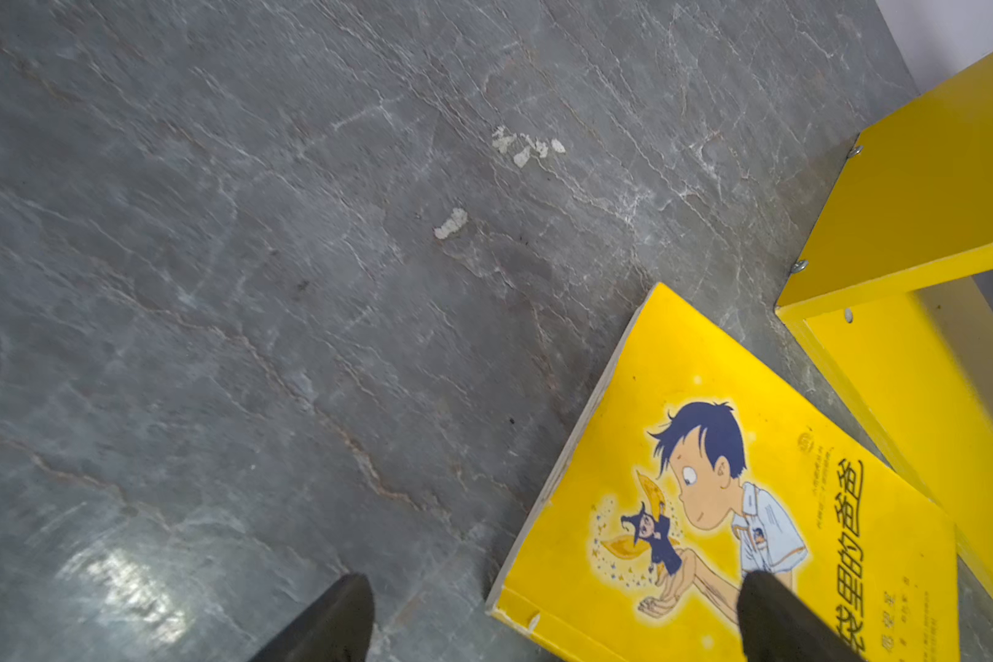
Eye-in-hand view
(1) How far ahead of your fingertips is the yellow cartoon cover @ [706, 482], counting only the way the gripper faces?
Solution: 80 mm
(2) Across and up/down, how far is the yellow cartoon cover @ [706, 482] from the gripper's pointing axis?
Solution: right: 72 mm, down: 39 mm
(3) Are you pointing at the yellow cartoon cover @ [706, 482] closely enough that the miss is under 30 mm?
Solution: no
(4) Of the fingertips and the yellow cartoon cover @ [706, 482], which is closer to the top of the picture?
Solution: the yellow cartoon cover @ [706, 482]
